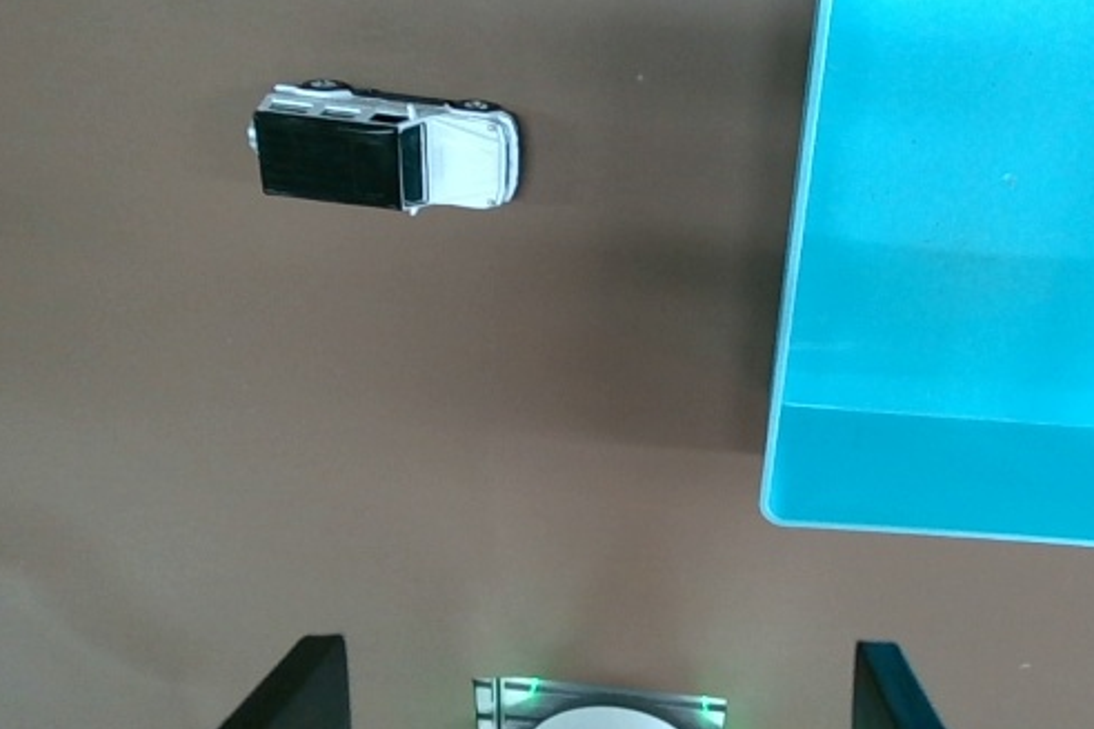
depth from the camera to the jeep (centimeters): 41
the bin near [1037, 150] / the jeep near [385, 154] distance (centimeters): 33
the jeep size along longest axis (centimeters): 13
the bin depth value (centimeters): 44
